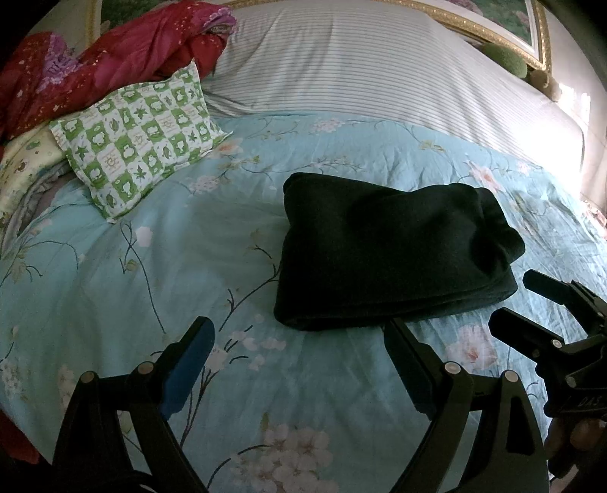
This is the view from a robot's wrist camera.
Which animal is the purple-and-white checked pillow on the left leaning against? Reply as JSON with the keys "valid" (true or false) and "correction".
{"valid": false, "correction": "The checked pillow is green and white, and it leans against bedding, not an animal."}
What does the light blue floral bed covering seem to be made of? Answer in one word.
Fabric
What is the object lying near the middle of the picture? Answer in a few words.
a folded black cloth item
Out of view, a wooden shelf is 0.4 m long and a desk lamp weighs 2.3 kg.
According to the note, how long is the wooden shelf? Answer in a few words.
0.4 m
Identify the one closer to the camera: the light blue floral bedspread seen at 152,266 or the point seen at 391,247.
the point seen at 391,247
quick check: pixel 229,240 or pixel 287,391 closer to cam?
pixel 287,391
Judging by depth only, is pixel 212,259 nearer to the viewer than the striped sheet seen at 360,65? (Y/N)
Y
